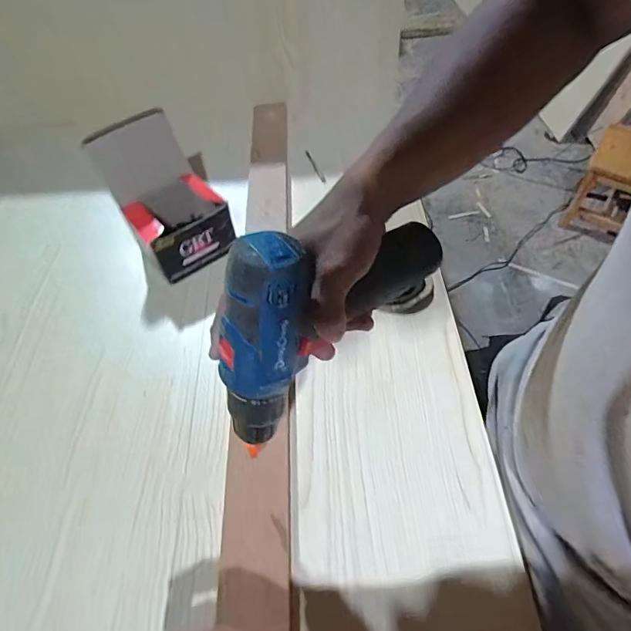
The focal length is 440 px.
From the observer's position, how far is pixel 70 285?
610 mm

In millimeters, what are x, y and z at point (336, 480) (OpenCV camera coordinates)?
(21, 166, 443)

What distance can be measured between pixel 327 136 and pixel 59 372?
84.2 centimetres

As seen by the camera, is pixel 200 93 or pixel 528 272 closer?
pixel 200 93

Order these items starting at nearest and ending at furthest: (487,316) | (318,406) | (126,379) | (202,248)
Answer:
(318,406), (126,379), (202,248), (487,316)

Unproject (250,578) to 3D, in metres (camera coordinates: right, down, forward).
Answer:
(-0.057, 0.230, 0.384)

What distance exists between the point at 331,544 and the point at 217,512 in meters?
0.11

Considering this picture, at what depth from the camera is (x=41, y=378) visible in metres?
0.53

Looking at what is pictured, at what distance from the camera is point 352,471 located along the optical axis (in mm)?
453

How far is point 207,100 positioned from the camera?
104.5 cm

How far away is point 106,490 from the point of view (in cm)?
47.9

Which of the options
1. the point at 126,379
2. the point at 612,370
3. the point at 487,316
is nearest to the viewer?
the point at 612,370

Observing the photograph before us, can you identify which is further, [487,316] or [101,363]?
[487,316]

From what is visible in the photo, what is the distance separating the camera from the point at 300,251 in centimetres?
26.1

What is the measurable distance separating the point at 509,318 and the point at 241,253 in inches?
55.90

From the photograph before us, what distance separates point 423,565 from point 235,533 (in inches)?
6.88

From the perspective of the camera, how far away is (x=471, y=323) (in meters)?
1.47

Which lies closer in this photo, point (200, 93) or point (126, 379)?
point (126, 379)

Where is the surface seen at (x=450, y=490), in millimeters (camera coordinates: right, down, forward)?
(141, 183, 461)

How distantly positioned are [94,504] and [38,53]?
3.011 ft

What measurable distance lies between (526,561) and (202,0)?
3.125 feet

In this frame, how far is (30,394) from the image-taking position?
522 mm

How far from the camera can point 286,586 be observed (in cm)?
38.0
